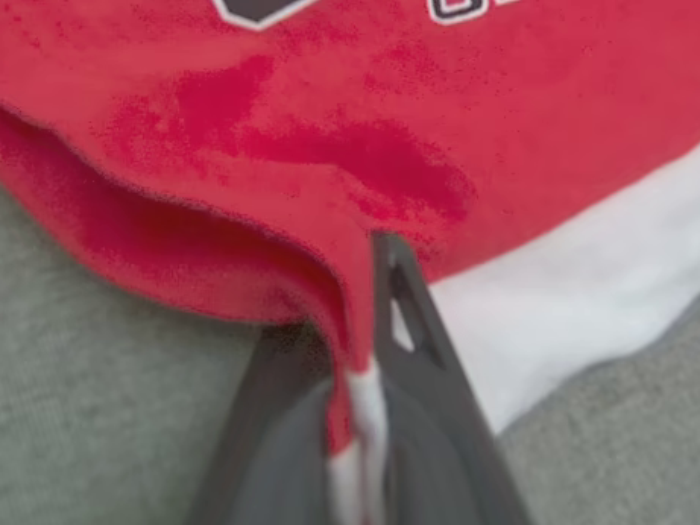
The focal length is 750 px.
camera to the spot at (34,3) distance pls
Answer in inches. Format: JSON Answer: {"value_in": 4}
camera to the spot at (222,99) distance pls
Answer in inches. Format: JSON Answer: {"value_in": 4}
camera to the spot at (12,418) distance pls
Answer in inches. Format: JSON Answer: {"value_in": 4}
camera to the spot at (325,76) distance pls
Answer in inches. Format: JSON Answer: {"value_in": 5}
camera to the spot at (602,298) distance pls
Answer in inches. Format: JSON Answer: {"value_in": 5}
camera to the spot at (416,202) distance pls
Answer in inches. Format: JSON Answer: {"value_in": 4}
